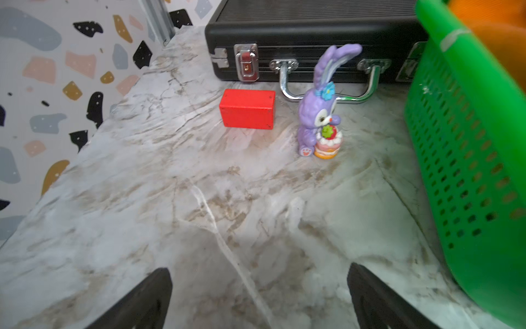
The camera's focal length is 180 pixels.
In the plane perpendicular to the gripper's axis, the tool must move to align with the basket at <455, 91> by 123 mm right and 75 mm up.
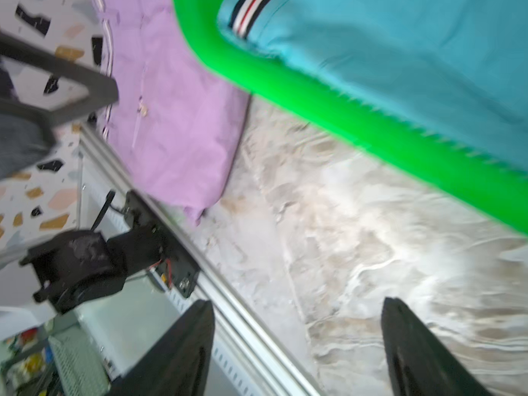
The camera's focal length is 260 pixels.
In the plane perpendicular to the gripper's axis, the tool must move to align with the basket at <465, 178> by 72 mm right and 33 mm up.
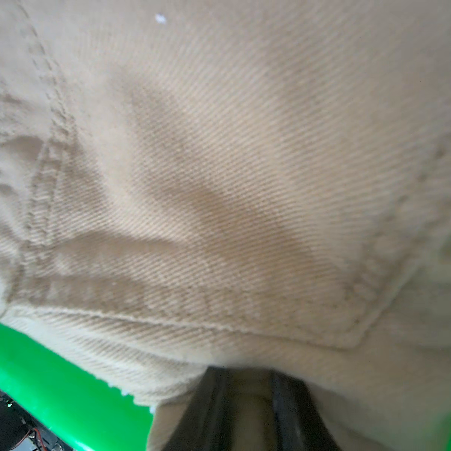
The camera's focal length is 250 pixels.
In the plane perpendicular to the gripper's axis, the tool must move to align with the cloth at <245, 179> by 3 mm left and 65 mm up.
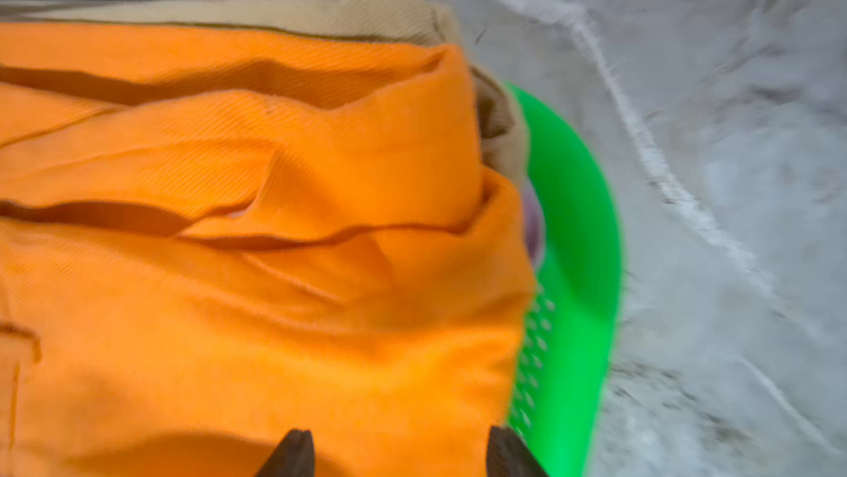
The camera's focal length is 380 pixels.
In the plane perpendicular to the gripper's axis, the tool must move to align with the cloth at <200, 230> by 71 mm left and 32 mm up.
